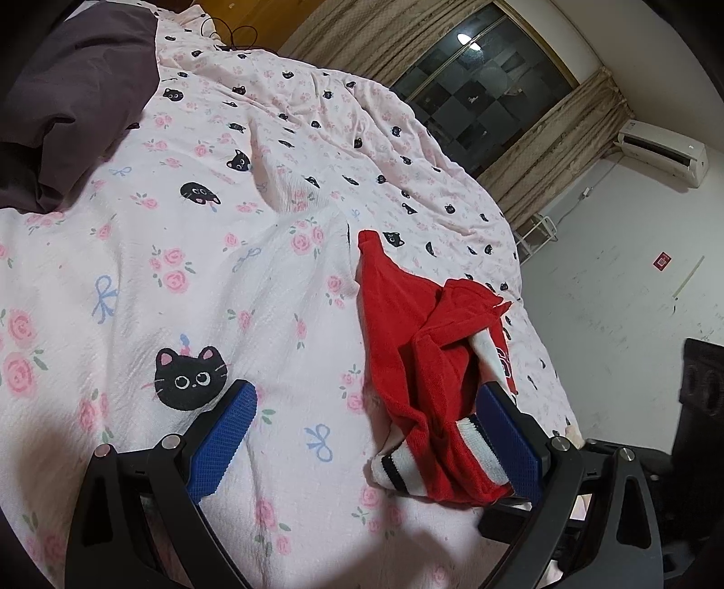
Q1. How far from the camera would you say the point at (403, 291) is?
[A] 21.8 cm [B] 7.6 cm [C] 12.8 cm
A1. [A]

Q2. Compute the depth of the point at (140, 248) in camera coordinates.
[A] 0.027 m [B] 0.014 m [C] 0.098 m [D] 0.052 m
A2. [C]

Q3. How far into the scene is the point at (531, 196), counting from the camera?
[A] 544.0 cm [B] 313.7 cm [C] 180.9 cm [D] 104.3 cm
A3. [C]

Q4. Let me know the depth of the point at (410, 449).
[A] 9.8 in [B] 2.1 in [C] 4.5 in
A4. [C]

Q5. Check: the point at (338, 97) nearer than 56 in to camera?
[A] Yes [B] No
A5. [A]

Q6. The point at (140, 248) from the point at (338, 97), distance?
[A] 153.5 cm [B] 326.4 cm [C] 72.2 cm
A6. [C]

